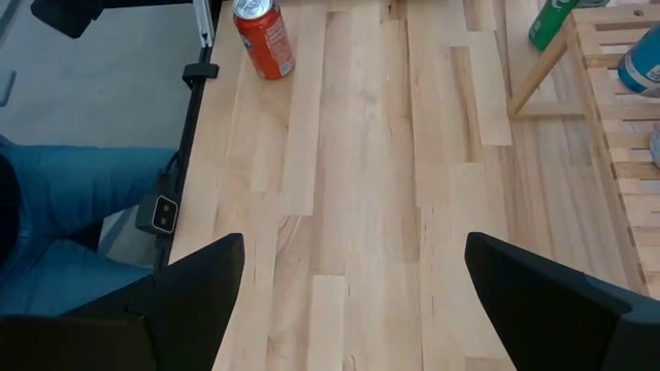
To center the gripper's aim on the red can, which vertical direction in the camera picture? Shift up, then it points at the red can.
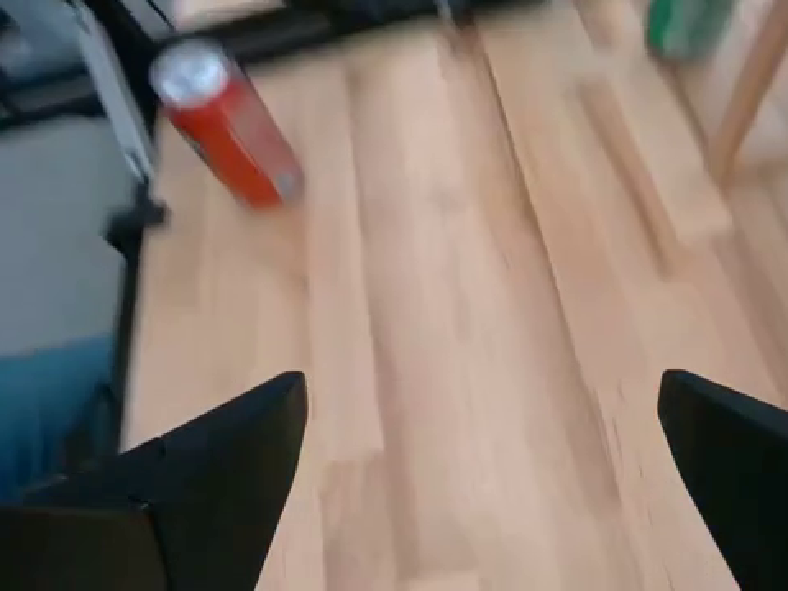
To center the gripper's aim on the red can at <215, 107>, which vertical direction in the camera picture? Shift up, then it points at the red can at <215, 107>.
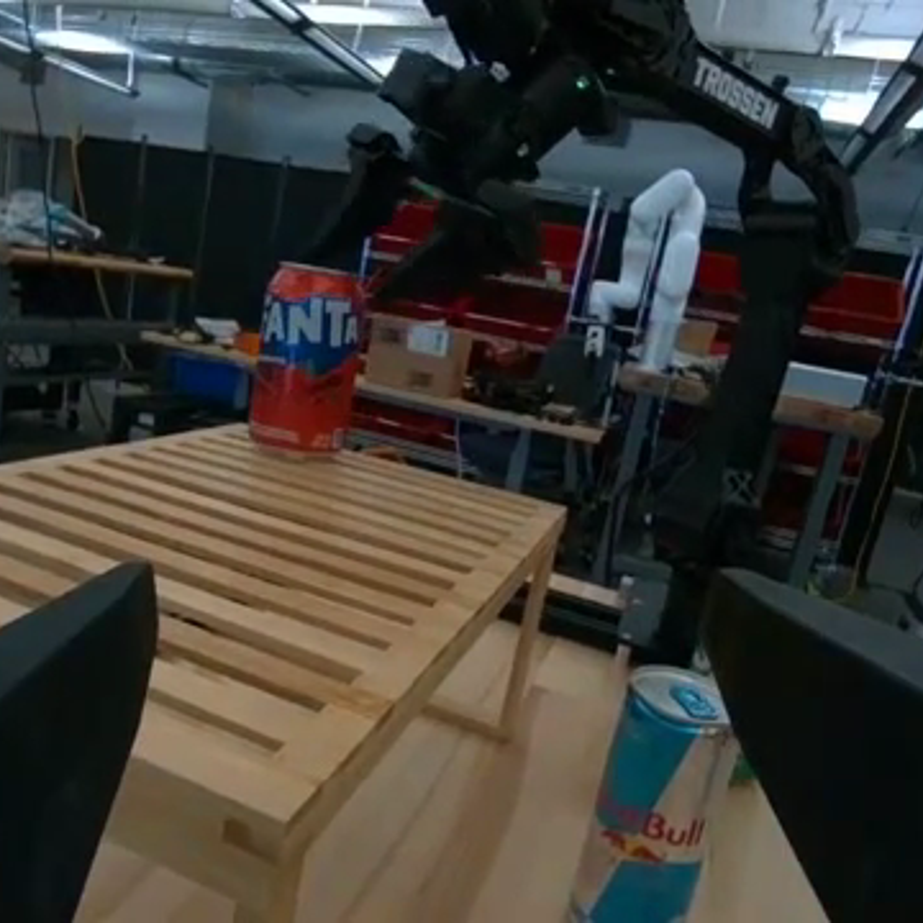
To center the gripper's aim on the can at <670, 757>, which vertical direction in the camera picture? Shift down, then it points at the can at <670, 757>.
